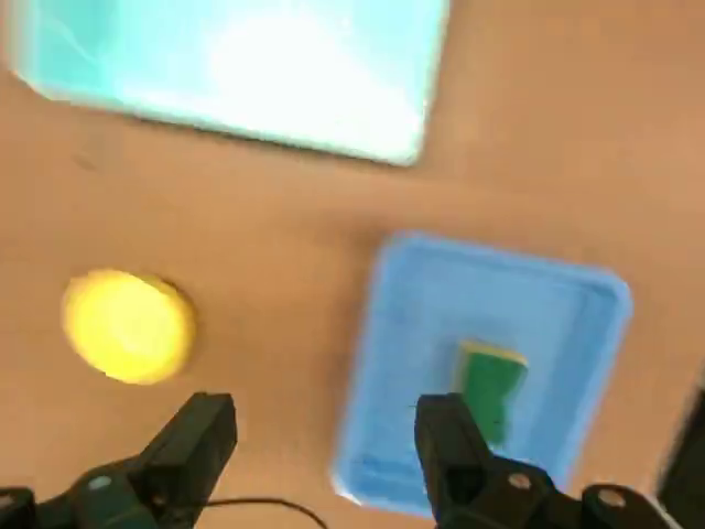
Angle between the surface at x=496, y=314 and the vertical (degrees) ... 89°
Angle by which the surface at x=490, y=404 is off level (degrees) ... 11°
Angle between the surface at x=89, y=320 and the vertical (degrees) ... 33°
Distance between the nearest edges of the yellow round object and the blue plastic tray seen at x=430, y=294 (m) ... 0.181 m
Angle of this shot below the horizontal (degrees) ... 76°
